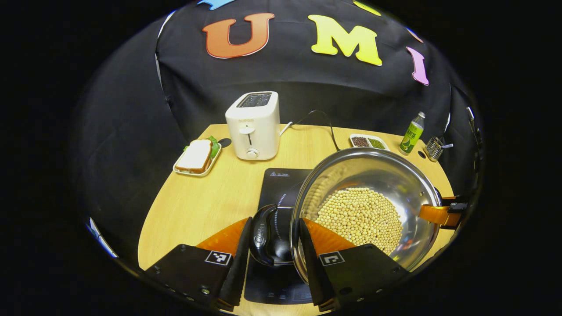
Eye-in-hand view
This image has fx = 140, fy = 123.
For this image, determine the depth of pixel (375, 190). 21.0cm
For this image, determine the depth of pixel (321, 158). 39.2cm
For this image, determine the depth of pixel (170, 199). 27.5cm
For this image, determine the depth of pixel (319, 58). 38.3cm
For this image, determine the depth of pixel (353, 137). 45.0cm
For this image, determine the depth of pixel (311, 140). 45.7cm
